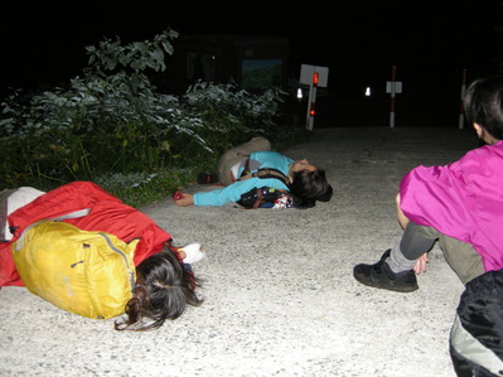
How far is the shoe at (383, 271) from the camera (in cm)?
238.0
